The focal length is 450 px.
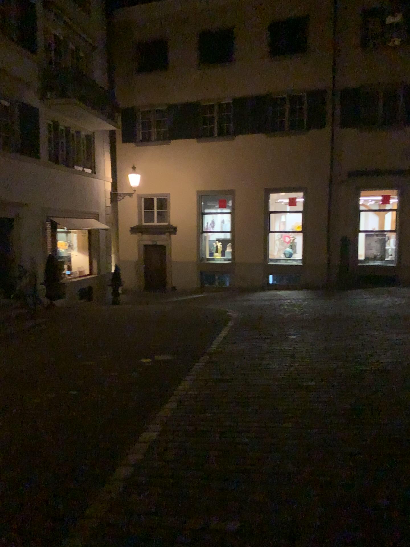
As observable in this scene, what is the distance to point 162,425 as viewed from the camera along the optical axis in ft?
13.4

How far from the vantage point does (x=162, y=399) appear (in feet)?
15.6

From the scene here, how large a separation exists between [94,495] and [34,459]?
79 centimetres

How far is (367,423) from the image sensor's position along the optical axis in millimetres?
3908

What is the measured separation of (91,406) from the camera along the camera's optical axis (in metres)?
4.54

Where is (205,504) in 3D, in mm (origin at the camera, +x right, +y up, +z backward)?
(5, -1448, -2777)

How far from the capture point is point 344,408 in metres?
4.26

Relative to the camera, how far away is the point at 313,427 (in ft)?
12.7

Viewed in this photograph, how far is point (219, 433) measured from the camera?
384cm

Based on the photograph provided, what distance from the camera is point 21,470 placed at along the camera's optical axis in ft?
10.6

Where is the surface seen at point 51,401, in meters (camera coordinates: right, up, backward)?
(-1.55, -1.36, -4.59)

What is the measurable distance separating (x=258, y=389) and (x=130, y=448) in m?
1.81

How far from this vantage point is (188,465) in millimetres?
3295

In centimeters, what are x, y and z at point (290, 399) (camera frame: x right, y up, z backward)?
(88, -134, -460)
